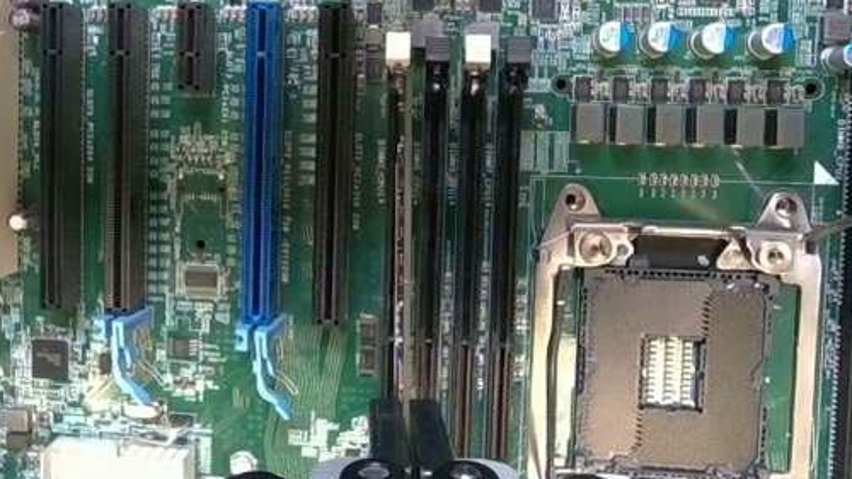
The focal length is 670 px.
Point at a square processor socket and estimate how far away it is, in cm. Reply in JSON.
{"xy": [672, 341], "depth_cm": 18.5}
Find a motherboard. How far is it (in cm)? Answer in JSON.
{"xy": [302, 142], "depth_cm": 19.5}
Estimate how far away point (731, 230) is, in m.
0.18
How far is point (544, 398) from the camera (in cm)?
19.0
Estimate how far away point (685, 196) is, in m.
0.18
